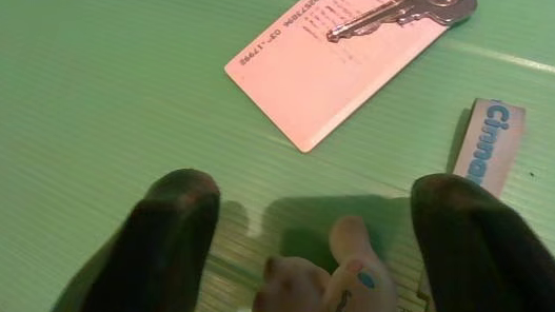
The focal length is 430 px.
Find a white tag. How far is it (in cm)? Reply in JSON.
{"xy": [489, 139], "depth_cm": 12.9}
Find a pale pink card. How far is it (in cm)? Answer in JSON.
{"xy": [337, 47], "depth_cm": 15.3}
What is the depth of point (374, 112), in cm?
14.6
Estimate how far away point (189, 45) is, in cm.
17.4
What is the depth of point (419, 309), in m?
0.12
